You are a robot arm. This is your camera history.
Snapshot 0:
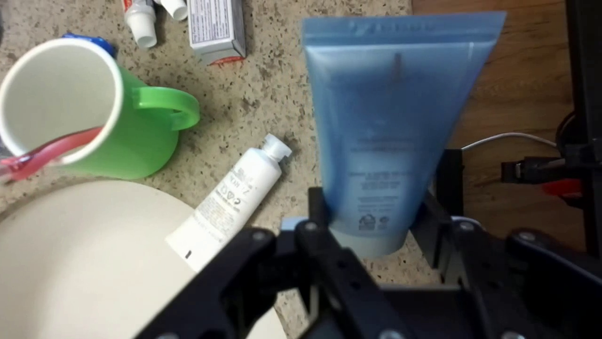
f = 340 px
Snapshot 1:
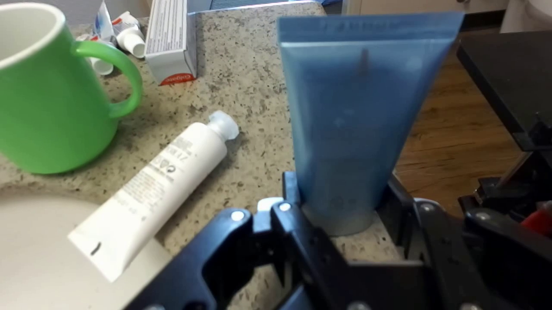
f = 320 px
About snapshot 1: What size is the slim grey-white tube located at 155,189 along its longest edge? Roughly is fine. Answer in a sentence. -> It comes to about 4 in.
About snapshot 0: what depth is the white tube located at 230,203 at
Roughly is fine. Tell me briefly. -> Depth: 10 in.
